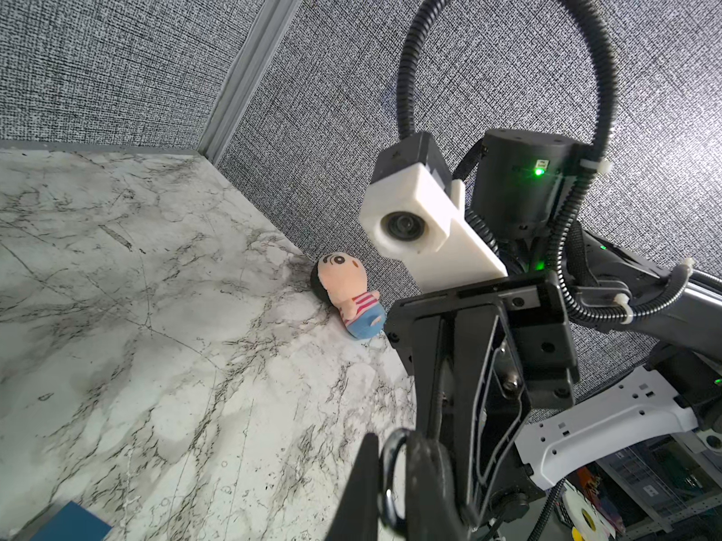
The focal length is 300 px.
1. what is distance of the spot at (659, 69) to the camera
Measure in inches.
18.4
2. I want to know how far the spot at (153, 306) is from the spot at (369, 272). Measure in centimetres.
43.1
